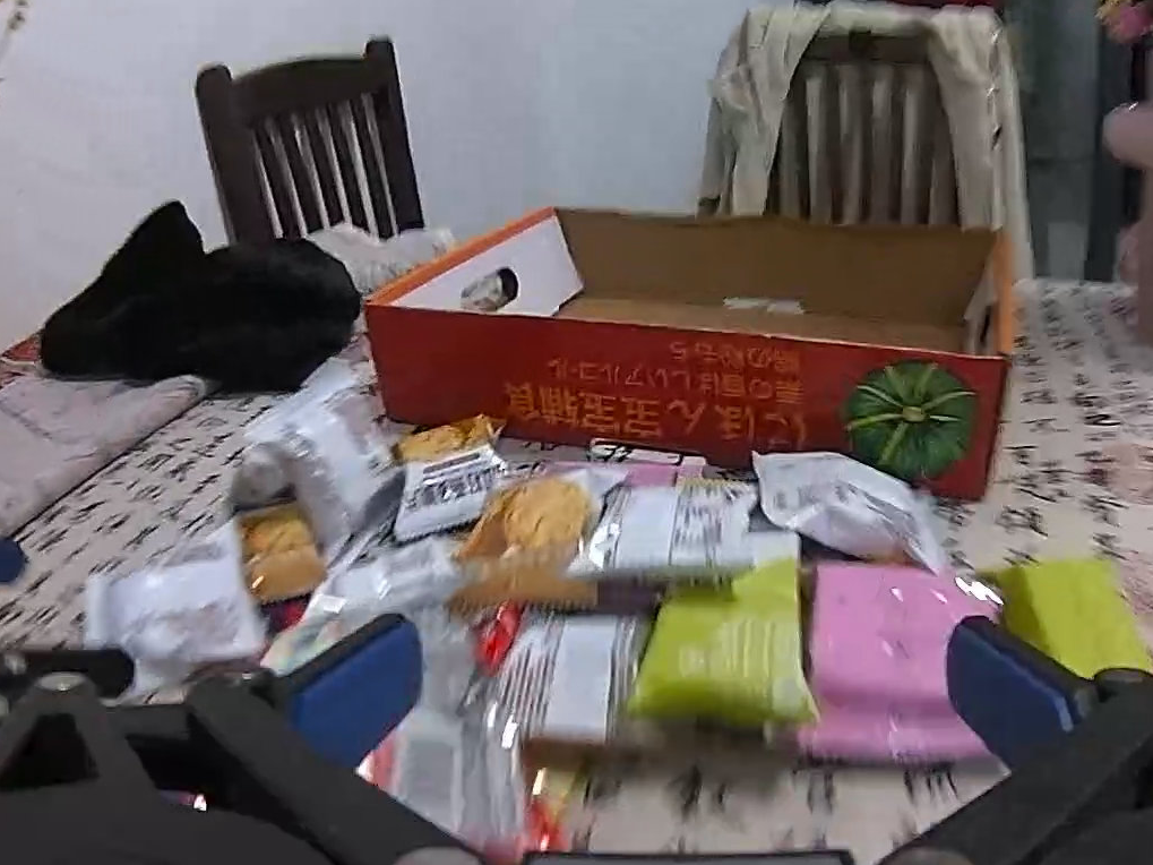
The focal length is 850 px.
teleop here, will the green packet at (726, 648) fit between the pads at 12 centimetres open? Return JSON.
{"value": true}
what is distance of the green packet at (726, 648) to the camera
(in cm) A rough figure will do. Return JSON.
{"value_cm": 24}
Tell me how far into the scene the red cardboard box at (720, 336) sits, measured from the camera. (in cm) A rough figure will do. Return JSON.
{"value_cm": 36}
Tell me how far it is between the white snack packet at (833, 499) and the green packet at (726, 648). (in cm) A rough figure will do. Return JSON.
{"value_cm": 9}
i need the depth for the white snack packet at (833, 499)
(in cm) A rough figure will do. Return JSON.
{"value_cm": 32}
